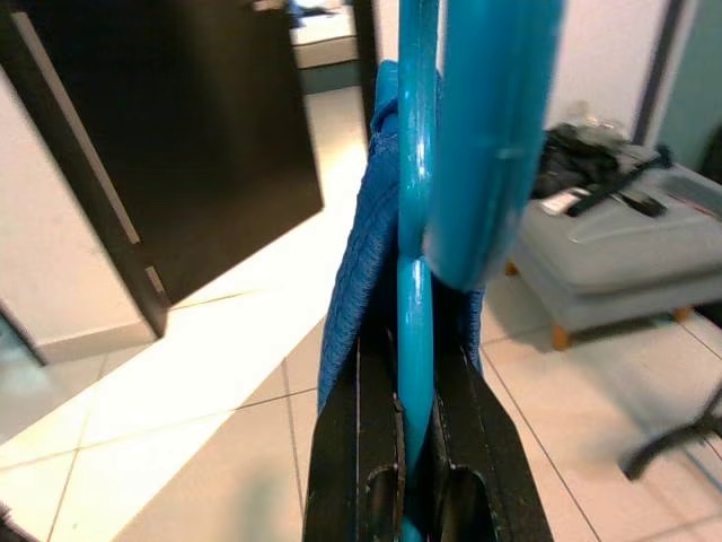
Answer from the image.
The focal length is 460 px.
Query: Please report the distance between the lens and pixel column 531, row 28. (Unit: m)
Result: Around 0.054 m.
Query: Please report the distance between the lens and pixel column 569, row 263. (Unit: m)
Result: Around 0.935 m.
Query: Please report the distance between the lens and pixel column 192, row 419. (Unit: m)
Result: Around 1.130 m.
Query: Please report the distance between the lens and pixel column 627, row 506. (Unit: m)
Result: Around 0.867 m.
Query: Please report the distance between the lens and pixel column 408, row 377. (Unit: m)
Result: Around 0.068 m.
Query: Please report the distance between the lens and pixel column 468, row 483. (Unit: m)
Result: Around 0.066 m.
